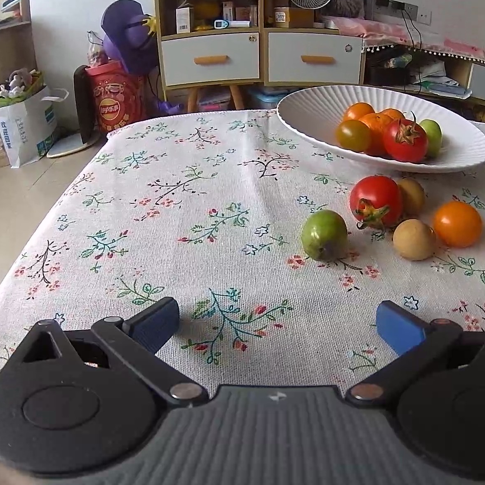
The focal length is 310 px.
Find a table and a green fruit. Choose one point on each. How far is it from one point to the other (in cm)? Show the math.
Table: at (162, 205), depth ≈ 22.3 cm
Green fruit: at (323, 235), depth ≈ 16.9 cm
Difference in the image plane ≈ 11.5 cm
Depth difference = 22.3 − 16.9 = 5.4 cm
Total distance = √(difference in the image plane² + depth difference²) = √(11.5² + 5.4²) = 12.7 cm
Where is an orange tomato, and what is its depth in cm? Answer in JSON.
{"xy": [457, 224], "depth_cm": 17.8}
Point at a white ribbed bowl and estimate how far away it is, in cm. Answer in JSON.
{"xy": [311, 112], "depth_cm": 30.2}
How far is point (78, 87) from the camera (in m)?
0.930
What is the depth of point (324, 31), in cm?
95.1
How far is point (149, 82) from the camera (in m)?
1.111
